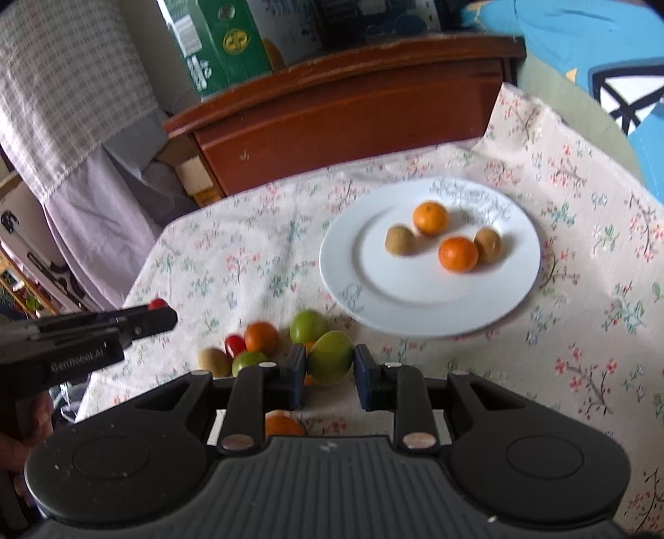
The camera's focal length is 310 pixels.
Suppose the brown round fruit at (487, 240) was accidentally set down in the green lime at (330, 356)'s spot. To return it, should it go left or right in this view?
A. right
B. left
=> A
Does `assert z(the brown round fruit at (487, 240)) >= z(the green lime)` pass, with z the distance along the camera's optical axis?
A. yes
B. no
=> A
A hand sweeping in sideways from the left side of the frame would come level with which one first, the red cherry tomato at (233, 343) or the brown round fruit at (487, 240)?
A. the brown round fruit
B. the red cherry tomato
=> B
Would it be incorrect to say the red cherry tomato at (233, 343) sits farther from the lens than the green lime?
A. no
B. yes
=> A
